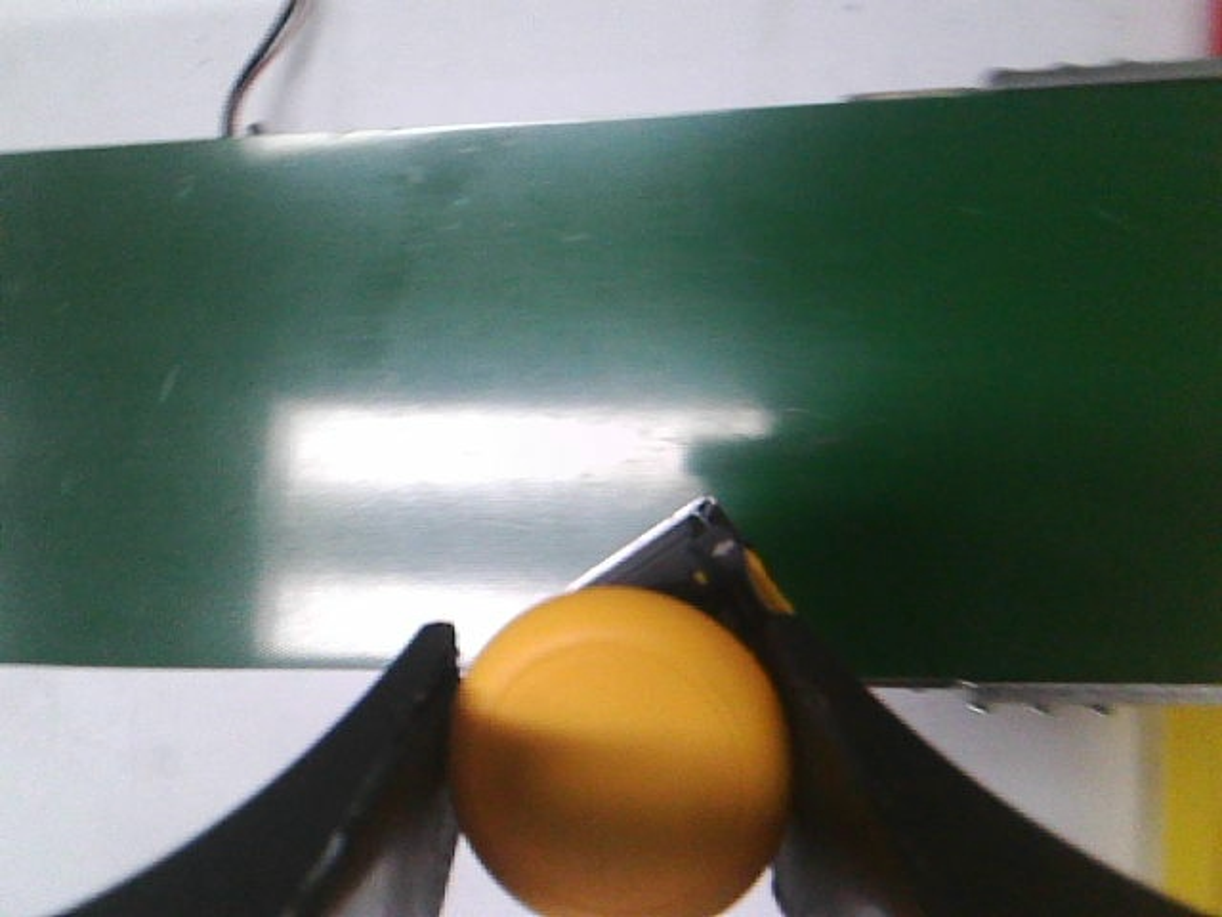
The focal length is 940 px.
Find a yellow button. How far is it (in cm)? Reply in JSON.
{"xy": [625, 749], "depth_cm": 9.3}
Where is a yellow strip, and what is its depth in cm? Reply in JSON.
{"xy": [1196, 803], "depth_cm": 26.8}
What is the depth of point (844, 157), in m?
0.242
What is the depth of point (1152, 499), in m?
0.229
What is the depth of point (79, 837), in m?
0.344
